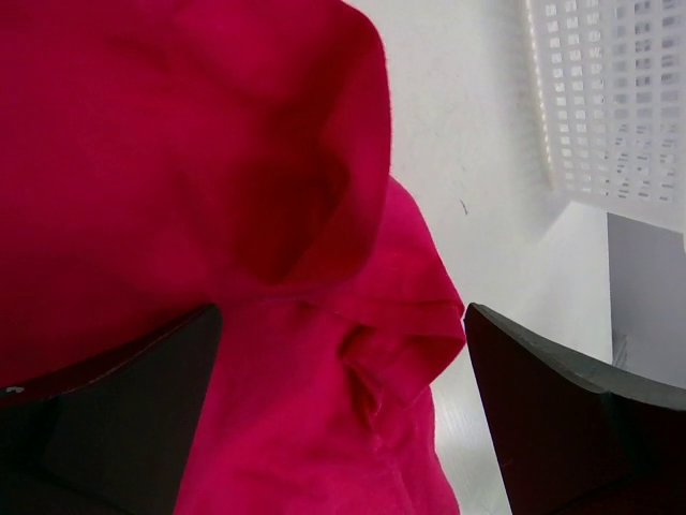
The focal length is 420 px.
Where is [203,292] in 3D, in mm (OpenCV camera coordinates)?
(-45, 10, 142)

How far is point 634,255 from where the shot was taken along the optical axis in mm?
534

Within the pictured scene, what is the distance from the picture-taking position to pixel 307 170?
162mm

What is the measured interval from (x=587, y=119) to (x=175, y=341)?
0.325m

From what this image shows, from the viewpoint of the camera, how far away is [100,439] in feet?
0.262

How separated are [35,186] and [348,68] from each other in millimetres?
107

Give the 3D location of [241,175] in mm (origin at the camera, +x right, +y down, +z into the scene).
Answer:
(-34, -31, 150)

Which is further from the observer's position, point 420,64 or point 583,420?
point 420,64

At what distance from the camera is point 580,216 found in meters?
0.416

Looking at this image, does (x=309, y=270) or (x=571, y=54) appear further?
(x=571, y=54)

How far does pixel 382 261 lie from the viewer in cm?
18.7

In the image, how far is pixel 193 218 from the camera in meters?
0.140

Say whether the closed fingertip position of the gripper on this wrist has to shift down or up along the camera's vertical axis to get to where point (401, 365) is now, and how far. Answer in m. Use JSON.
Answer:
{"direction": "down", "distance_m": 0.029}

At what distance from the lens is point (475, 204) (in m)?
0.283

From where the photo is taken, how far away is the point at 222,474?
15.1 cm

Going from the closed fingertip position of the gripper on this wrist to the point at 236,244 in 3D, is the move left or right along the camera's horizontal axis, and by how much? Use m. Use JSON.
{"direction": "left", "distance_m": 0.034}

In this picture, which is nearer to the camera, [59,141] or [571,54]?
[59,141]

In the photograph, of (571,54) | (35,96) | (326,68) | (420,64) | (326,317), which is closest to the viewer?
(35,96)

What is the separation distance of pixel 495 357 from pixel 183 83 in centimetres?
12.8

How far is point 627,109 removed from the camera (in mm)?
287

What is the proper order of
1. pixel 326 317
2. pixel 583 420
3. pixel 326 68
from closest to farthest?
pixel 583 420
pixel 326 68
pixel 326 317

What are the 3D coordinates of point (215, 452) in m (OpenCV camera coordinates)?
(-0.043, 0.067, 0.149)

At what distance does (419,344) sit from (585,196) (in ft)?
0.799

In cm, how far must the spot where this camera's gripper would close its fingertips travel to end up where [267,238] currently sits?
3.6

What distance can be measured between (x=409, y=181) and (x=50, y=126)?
169 mm

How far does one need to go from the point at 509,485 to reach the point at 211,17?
162 millimetres

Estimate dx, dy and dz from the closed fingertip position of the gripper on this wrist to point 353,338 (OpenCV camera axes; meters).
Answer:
(0.009, 0.016, 0.040)
